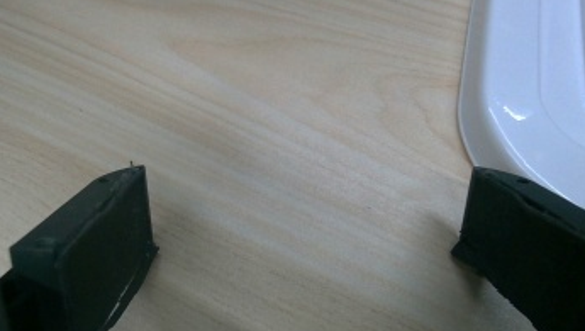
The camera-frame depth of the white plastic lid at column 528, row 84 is 114 millimeters.
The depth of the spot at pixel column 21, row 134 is 112 millimeters.
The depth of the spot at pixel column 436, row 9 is 146 millimeters.
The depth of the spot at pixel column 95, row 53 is 129 millimeters.
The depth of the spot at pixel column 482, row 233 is 83 millimeters.
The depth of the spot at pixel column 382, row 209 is 106 millimeters.
